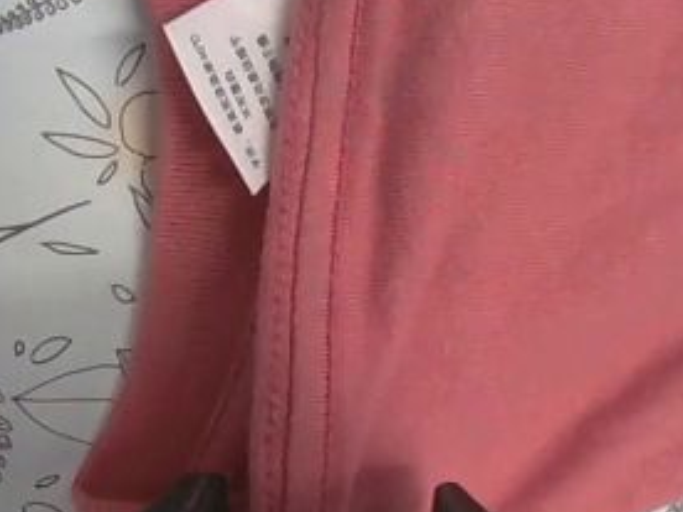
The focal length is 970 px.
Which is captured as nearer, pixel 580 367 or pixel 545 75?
pixel 545 75

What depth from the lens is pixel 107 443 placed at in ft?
0.501

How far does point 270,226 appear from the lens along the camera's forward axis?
0.452ft

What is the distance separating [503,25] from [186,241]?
56 millimetres

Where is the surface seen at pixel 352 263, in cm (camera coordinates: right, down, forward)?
(0.2, 0.1, 13.9)

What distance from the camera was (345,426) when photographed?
14.1cm

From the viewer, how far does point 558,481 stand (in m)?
0.170

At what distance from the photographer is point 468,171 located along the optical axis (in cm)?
14.5

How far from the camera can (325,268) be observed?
0.137 m

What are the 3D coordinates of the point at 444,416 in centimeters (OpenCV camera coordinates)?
(1.7, 2.6, 15.6)

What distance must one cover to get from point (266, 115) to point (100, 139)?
2.6 centimetres

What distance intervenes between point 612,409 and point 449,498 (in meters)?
0.057

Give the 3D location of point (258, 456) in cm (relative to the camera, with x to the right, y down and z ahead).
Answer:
(-1.2, 2.9, 13.7)

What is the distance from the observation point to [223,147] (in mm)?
135

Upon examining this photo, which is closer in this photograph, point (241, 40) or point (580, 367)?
point (241, 40)

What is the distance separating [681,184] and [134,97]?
9.4cm

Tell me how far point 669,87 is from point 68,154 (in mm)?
98

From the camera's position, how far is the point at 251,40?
14.1cm

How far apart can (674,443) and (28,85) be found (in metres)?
0.126

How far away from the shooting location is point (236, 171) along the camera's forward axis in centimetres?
14.8
